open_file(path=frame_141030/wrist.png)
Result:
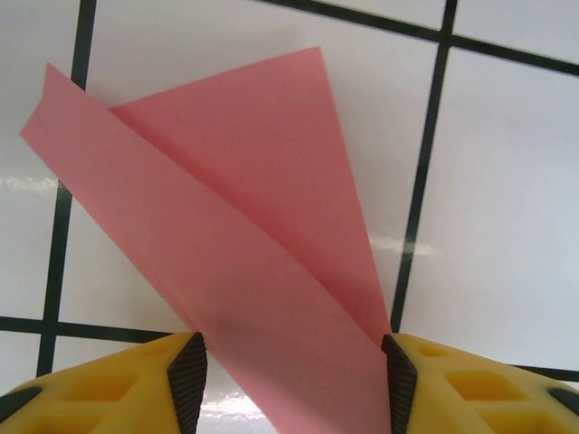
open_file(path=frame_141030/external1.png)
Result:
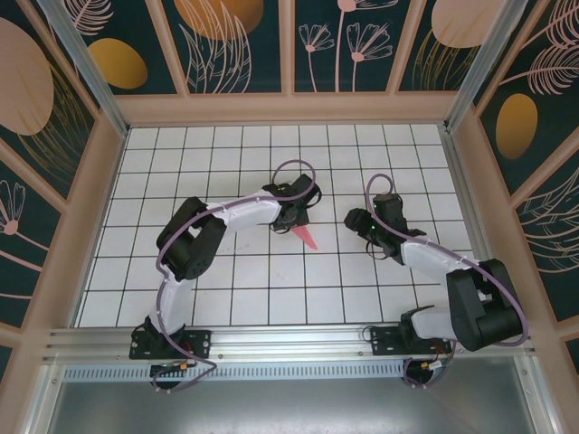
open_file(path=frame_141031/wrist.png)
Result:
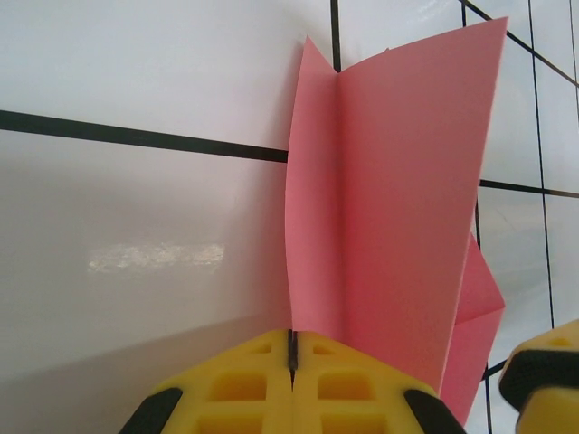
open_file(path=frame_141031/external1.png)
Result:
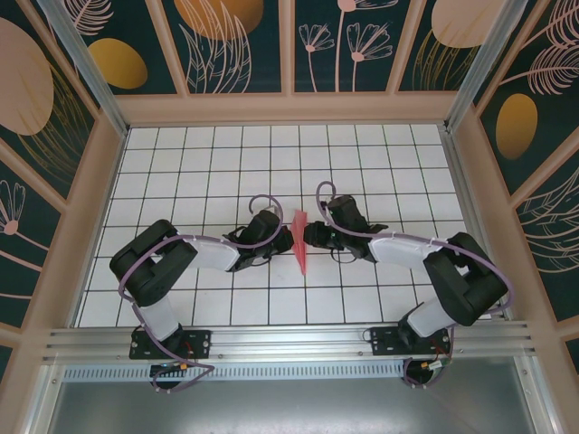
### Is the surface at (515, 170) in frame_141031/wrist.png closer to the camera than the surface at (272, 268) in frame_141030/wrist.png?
no

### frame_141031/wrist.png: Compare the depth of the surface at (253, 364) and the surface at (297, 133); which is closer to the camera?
the surface at (253, 364)

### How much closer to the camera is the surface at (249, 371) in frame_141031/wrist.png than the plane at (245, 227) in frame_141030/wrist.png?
2.7 centimeters

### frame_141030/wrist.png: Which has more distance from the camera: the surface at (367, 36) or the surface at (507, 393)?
the surface at (367, 36)

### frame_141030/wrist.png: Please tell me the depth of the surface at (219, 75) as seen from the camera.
9.8 centimeters

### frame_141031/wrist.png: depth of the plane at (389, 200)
11.0 centimeters

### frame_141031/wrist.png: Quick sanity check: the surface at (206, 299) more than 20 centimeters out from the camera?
no

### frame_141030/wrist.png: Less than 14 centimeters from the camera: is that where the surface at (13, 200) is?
yes

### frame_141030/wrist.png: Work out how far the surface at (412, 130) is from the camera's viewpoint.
10.7 centimeters

